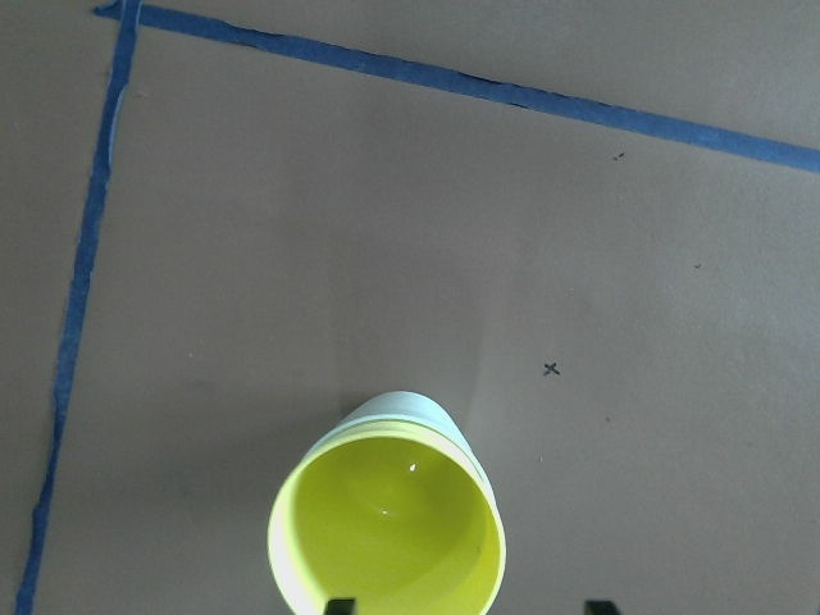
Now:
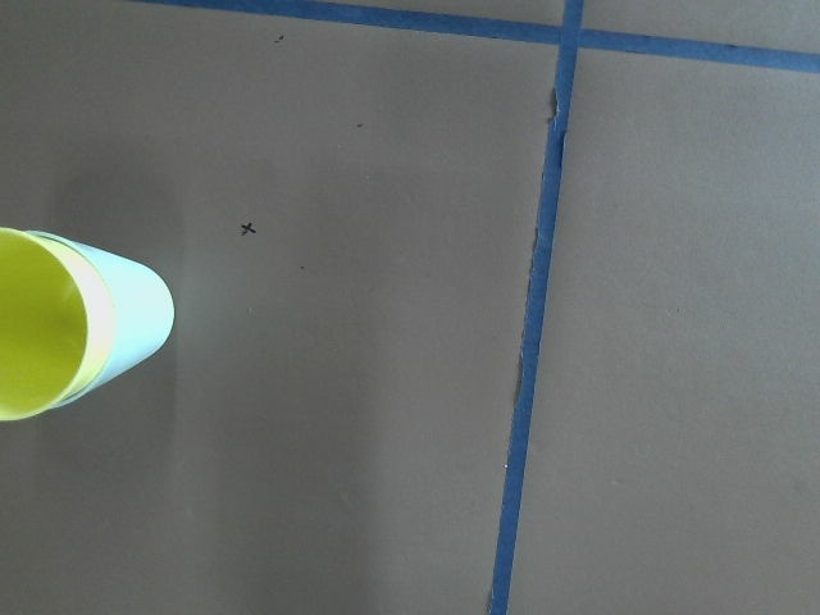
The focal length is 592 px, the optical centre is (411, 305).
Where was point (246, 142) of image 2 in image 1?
[563, 271]
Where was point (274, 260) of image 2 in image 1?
[577, 407]
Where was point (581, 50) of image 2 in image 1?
out of view
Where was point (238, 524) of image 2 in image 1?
out of view
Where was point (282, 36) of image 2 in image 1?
[623, 154]
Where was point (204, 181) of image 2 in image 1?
[509, 309]
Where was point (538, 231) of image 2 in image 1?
out of view
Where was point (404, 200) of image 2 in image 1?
[735, 356]
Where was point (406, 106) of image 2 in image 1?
[755, 251]
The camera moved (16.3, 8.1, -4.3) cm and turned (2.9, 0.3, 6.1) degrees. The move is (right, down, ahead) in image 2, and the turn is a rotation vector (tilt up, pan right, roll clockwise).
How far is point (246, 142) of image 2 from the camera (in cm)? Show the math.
Match in image 1: (563, 271)
Lens distortion: small
Corrected for the turn = (563, 271) rotated by (-2.9, -0.3, -6.1) degrees = (556, 285)
Shift in x = 556 - 246 = 310 px
Pixels from centre = 556 - 411 = 145 px
Depth = (focal length * move right - pixels from centre * move ahead) / shift = (592 * 16.3 - 145 * (-4.3)) / 310 = (9649.6 - (-623.5)) / 310 = 10273.1 / 310 = 33.1 cm
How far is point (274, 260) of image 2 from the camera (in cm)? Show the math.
Match in image 1: (577, 407)
Lens distortion: small
Corrected for the turn = (577, 407) rotated by (-2.9, -0.3, -6.1) degrees = (587, 420)
Shift in x = 587 - 274 = 313 px
Pixels from centre = 587 - 411 = 176 px
Depth = (focal length * move right - pixels from centre * move ahead) / shift = (592 * 16.3 - 176 * (-4.3)) / 313 = (9649.6 - (-756.8)) / 313 = 10406.4 / 313 = 33.2 cm
